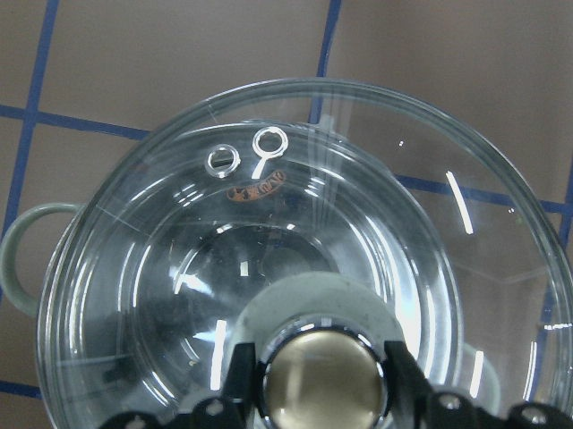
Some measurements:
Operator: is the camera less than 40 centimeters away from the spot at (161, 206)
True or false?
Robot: true
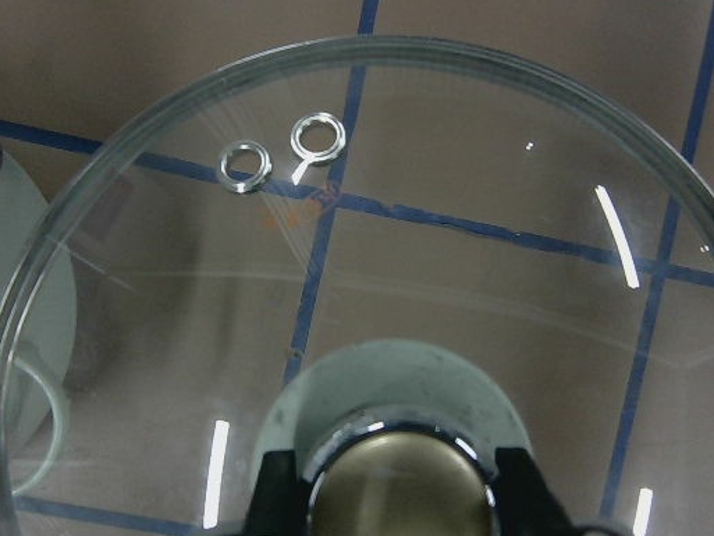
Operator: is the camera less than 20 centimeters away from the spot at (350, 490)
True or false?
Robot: true
